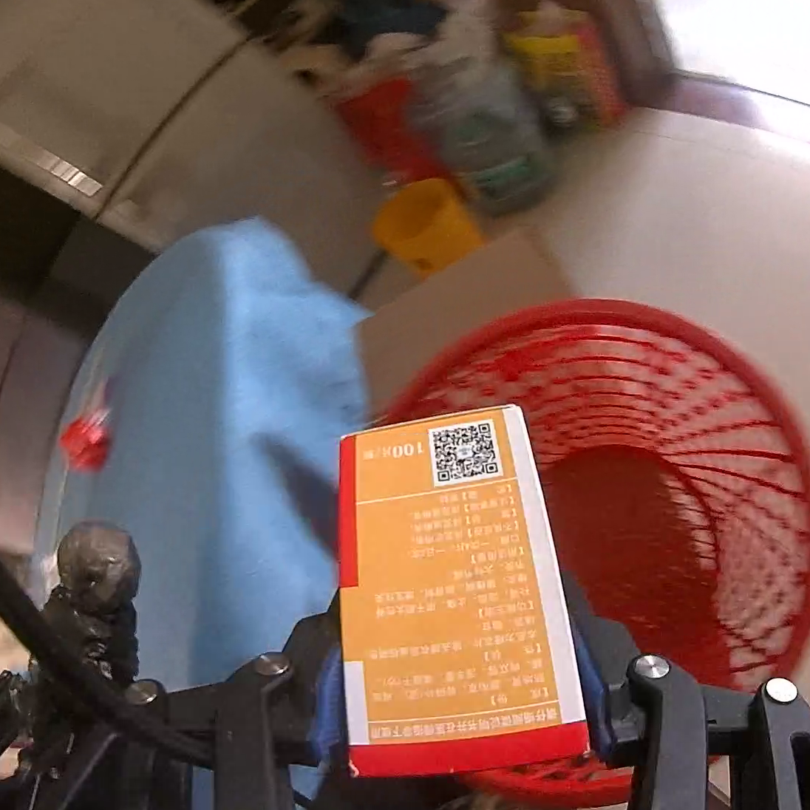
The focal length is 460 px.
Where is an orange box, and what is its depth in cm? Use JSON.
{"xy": [461, 673], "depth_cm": 8.5}
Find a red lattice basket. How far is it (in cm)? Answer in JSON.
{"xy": [683, 499], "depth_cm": 28.1}
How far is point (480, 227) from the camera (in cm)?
100.6
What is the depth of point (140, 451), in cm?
33.2
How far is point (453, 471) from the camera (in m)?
0.11
